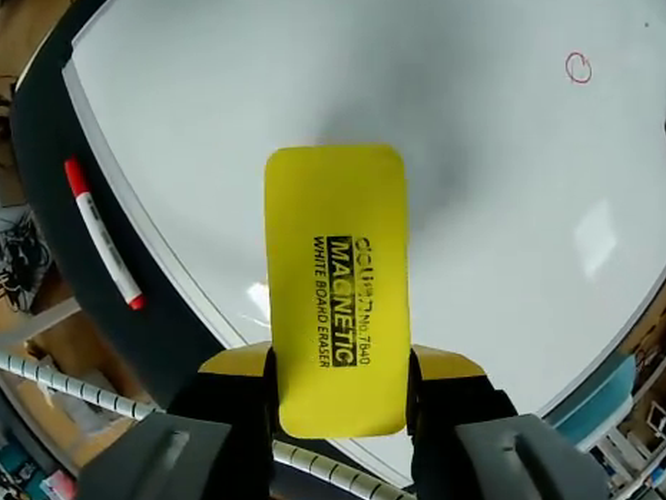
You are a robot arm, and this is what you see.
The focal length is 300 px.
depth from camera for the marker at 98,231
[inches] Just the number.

7.3

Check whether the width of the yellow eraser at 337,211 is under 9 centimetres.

yep

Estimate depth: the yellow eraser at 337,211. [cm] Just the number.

9.0

